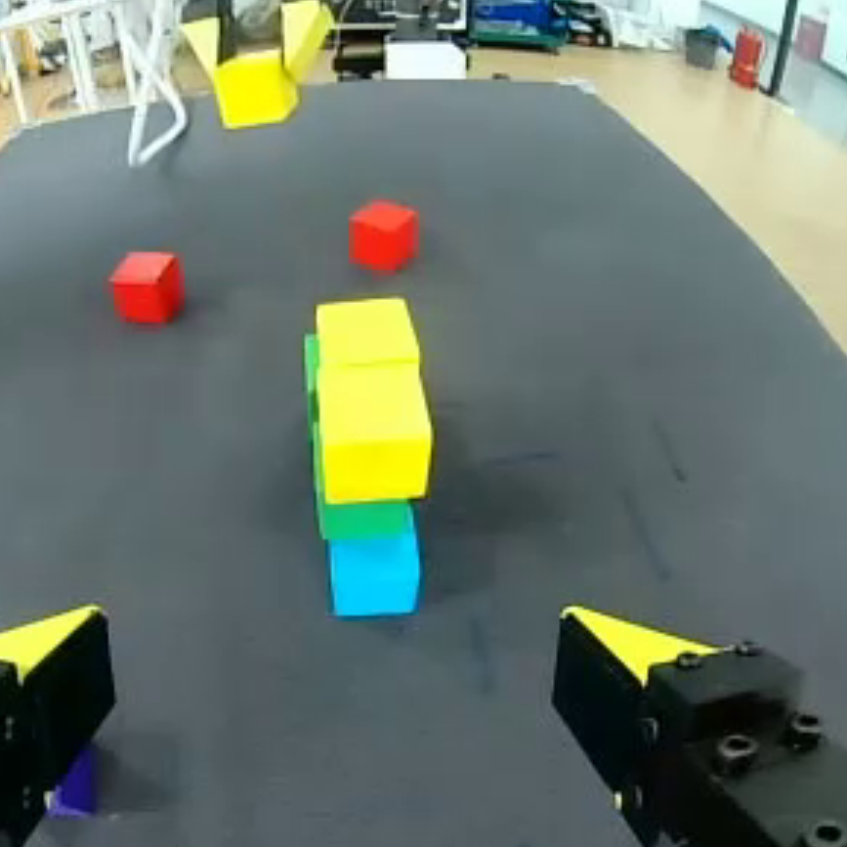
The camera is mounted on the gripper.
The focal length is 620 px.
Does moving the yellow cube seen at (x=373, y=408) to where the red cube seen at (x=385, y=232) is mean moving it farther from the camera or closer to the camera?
farther

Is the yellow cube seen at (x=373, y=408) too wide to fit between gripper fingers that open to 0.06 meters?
no

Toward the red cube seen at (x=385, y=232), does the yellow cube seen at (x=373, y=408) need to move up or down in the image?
up

